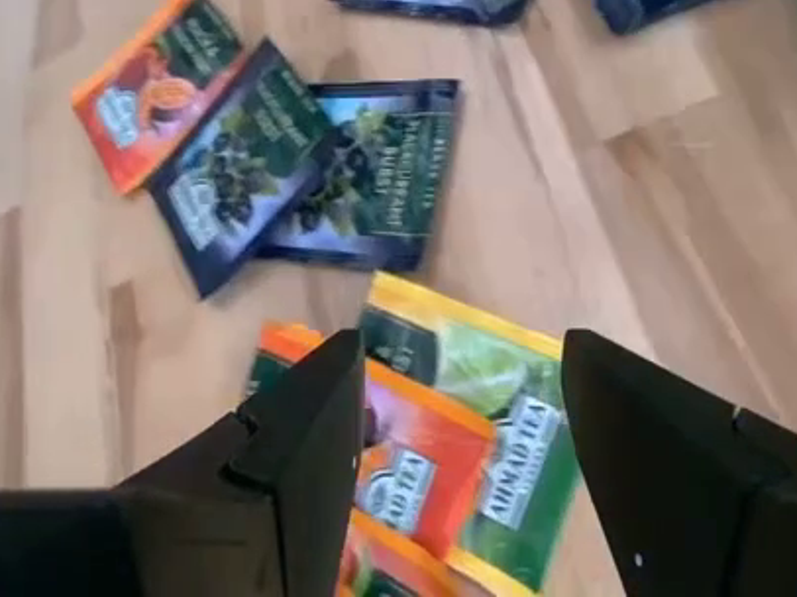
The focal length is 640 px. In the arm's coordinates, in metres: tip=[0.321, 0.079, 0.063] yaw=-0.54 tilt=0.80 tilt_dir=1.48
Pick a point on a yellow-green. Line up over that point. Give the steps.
Yellow-green: pixel (519, 478)
Going straight down, the gripper lands at: (564, 395)
Gap right in the picture ≈ -0.012 m
Gap up in the picture ≈ -0.020 m
Picture right, in the arm's axes = (cos(yaw), sin(yaw)) = (cos(-0.54), sin(-0.54)) = (0.858, -0.514)
Picture up, in the arm's axes = (-sin(yaw), cos(yaw)) = (0.514, 0.858)
Move = gap right * picture right + gap up * picture up = -0.012 * (0.858, -0.514) + (-0.020) * (0.514, 0.858) = (-0.021, -0.011) m
Target = tip + move = (0.321, 0.079) + (-0.021, -0.011) = (0.300, 0.068) m
Length of the move = sqrt((-0.021)^2 + (-0.011)^2) = 0.024 m
Lined up to begin with (within 0.02 m)? 0.024 >= 0.02, so no
